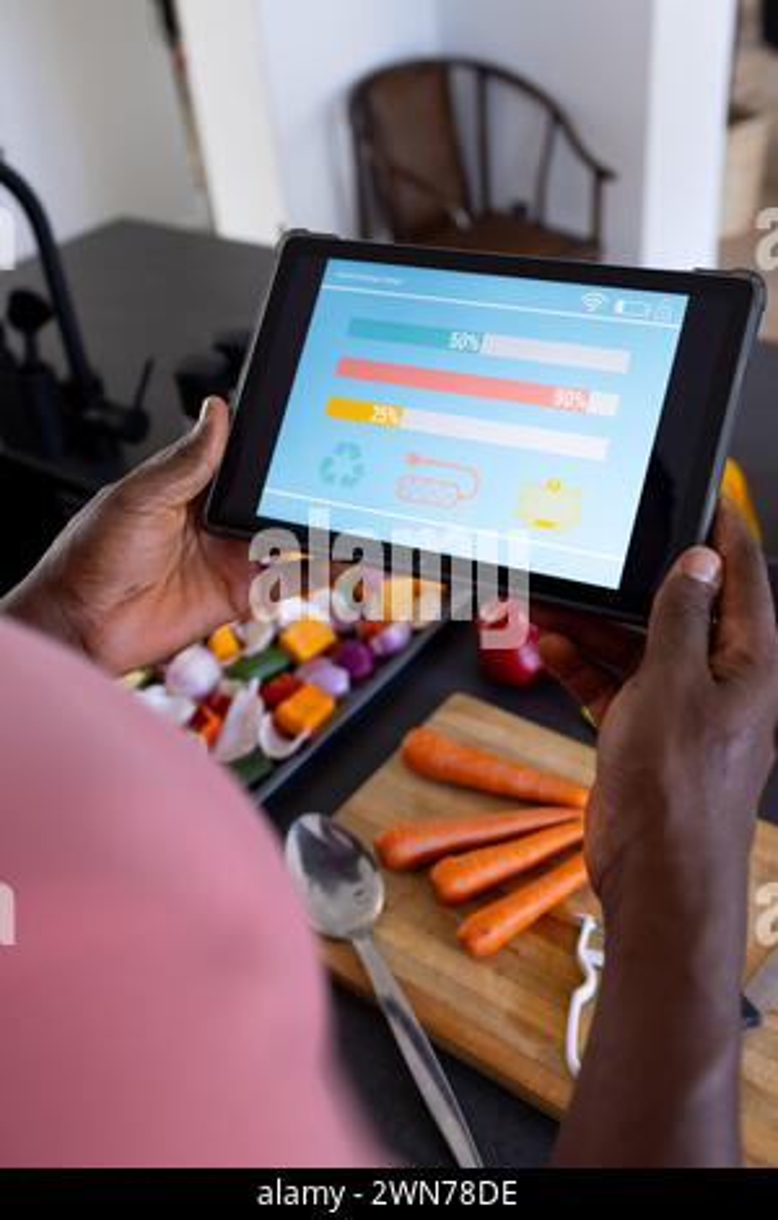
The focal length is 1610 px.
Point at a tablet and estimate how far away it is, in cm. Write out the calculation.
Position in the image: (491, 411)
Endpoints: (237, 406), (730, 421)
Size in the image = sqrt((730 - 237)^2 + (421 - 406)^2) = 493 px
Real size: about 24.1 cm
Distance from the camera = focal length * real size / size in the image = 1610 * 24.1 / 493 = 78.7 cm
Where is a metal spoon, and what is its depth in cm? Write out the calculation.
Position in the image: (353, 920)
Endpoints: (304, 816), (473, 1166)
Size in the image = sqrt((473 - 304)^2 + (1166 - 816)^2) = 389 px
Real size: about 19.5 cm
Distance from the camera = focal length * real size / size in the image = 1610 * 19.5 / 389 = 80.7 cm
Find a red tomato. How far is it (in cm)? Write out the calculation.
Position in the image: (512, 647)
Endpoints: (496, 600), (519, 683)
Size in the image = sqrt((519 - 496)^2 + (683 - 600)^2) = 86 px
Real size: about 4.9 cm
Distance from the camera = focal length * real size / size in the image = 1610 * 4.9 / 86 = 91.7 cm
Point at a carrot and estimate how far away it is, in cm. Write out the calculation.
Position in the image: (460, 834)
Endpoints: (377, 850), (579, 811)
Size in the image = sqrt((579 - 377)^2 + (850 - 811)^2) = 206 px
Real size: about 10.5 cm
Distance from the camera = focal length * real size / size in the image = 1610 * 10.5 / 206 = 82.1 cm
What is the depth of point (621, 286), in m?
0.77
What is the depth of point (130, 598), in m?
0.87
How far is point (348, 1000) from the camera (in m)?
0.79
